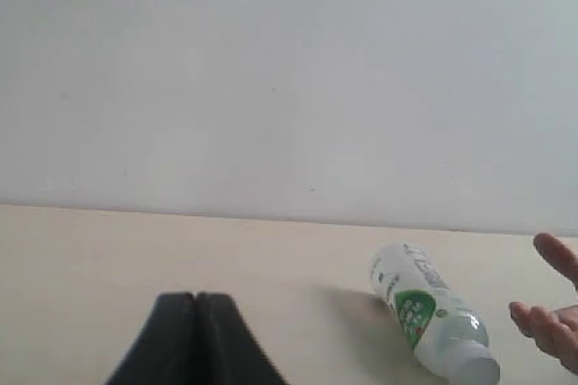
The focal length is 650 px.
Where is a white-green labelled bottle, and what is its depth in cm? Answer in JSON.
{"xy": [448, 335], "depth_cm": 53.7}
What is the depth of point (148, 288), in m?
0.602
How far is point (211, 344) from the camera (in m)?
0.095
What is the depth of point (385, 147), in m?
0.808
